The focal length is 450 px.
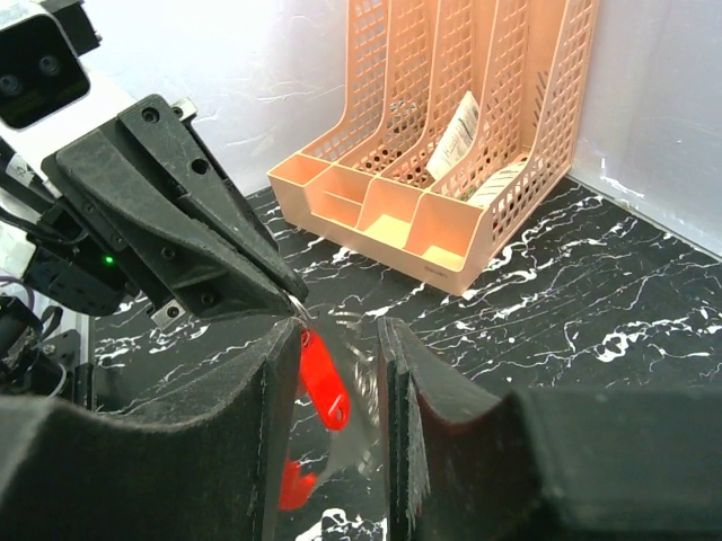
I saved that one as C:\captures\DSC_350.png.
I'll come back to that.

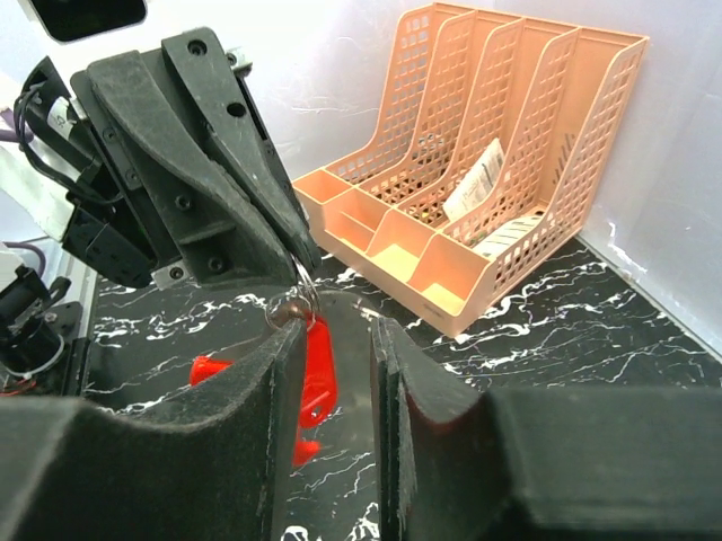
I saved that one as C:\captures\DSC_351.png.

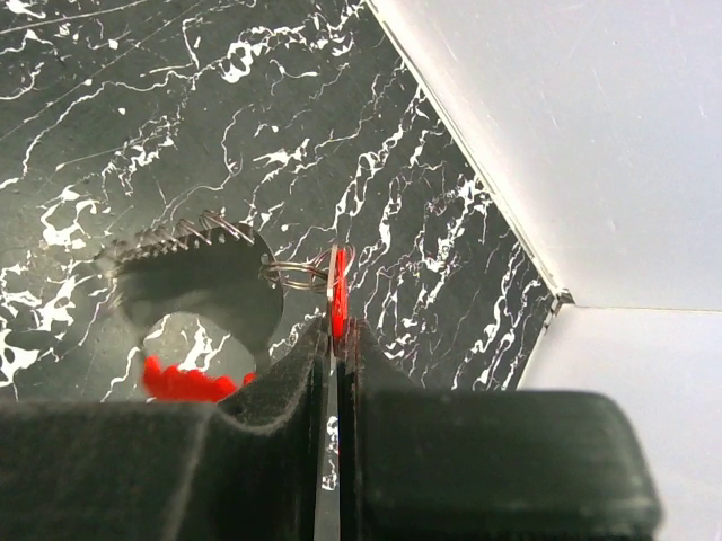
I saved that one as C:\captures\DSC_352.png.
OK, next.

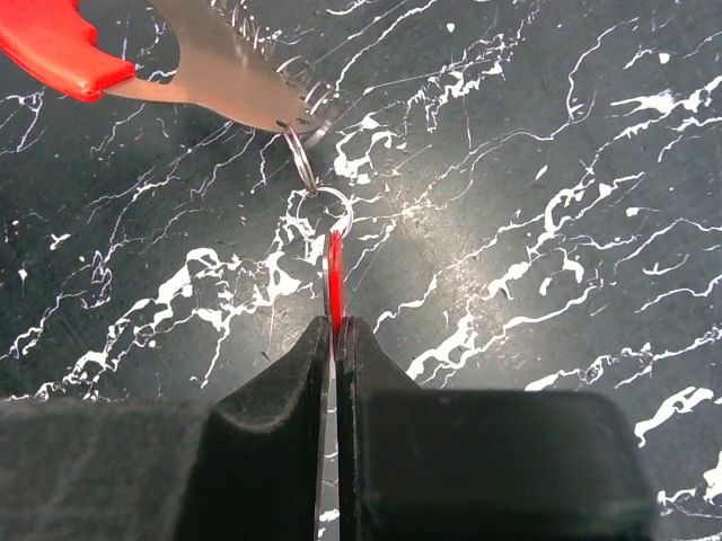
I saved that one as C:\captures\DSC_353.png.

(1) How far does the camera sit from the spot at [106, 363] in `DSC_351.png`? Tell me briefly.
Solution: The spot at [106, 363] in `DSC_351.png` is at a depth of 549 millimeters.
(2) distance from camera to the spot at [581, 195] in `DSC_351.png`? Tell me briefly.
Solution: The spot at [581, 195] in `DSC_351.png` is at a depth of 619 millimeters.
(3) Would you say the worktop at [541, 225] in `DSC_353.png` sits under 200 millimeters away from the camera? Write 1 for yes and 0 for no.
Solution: 0
